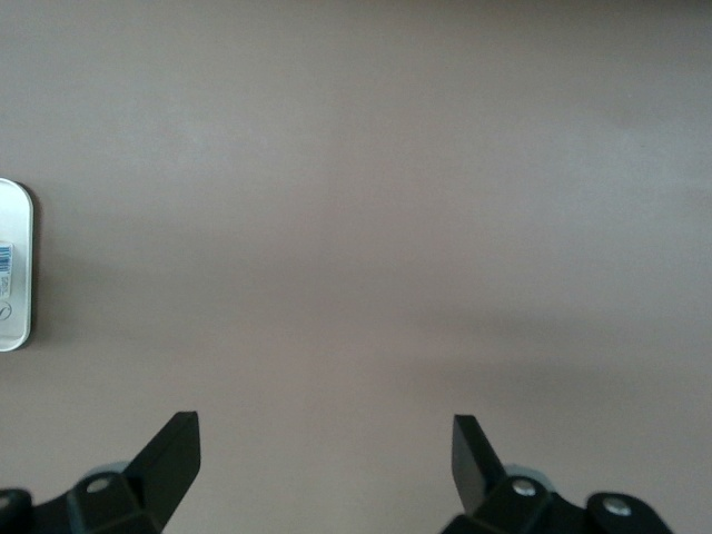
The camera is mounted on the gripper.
Give me the depth of the spot at pixel (560,189). Measure in millimeters.
Answer:
535 mm
What's the straight distance from the spot at pixel (57,204) over to the spot at pixel (286,50) in millimeters?
Answer:
343 mm
At what distance from the camera does the spot at pixel (486,201) appear in millimeters?
Answer:
537 mm
The spot at pixel (57,204) is how far from the camera in millimeters?
Answer:
535 mm
how far the spot at pixel (594,246) from the spot at pixel (491,416)
Measure in millimeters.
Answer:
260 mm
